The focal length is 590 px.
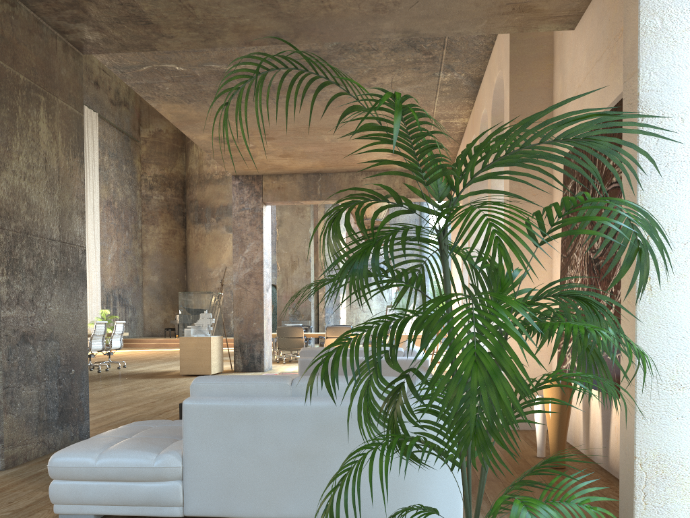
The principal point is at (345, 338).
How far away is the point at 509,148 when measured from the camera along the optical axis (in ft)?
5.75

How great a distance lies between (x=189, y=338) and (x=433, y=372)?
463 centimetres

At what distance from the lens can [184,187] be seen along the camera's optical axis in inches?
1071

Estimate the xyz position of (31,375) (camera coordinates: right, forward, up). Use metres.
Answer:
(-2.28, 4.31, -0.26)

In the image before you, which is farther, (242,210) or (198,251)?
(198,251)

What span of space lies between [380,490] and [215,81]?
5936 millimetres

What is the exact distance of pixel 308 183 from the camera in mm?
11456

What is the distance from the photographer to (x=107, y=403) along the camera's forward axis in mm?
7276

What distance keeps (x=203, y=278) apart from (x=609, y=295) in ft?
77.4

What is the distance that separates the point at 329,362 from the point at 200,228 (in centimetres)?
2121

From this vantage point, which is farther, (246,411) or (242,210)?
(242,210)

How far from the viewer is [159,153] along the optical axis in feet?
85.9

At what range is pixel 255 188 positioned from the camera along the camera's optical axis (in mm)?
11559

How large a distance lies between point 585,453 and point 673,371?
210 centimetres

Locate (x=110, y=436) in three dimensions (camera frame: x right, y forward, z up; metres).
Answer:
(-1.31, 3.30, -0.54)

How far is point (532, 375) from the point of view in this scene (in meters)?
5.36

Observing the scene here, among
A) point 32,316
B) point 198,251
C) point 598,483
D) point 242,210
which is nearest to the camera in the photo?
point 598,483

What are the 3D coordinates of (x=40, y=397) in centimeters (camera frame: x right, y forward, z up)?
(-227, 441, -43)

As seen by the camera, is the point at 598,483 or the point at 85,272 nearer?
the point at 598,483

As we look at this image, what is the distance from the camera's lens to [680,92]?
2.42 m

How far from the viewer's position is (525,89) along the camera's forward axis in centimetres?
529

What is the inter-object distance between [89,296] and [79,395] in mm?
17728

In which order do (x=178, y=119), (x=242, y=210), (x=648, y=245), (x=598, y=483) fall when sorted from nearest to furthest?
1. (x=648, y=245)
2. (x=598, y=483)
3. (x=178, y=119)
4. (x=242, y=210)
